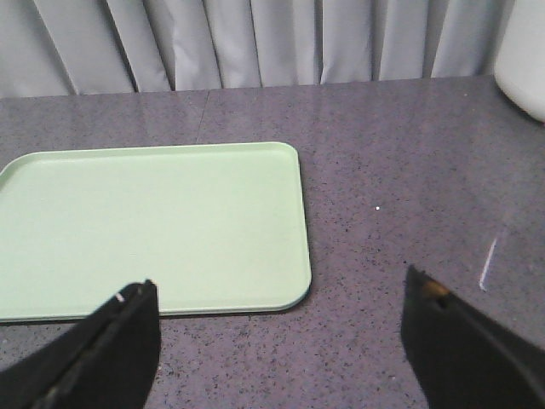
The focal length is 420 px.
Query: I need the actual distance from the surface at (192, 203) to the surface at (506, 321), not the on-screen one.
Result: 0.33 meters.
Query: Estimate depth: the surface at (422, 144).
Result: 0.56 meters.
Query: Camera distance of the surface at (192, 203)?
Result: 0.48 meters.
Query: Now find how far the surface at (422, 144) is from the surface at (410, 161).
Result: 0.05 meters.
Query: Looking at this photo, what's the depth of the surface at (118, 355)?
Result: 0.09 meters.
Query: what is distance of the surface at (540, 20) to the camera
Result: 0.53 meters.
Query: the camera and the surface at (51, 31) less than 0.3 meters apart?
Result: No.
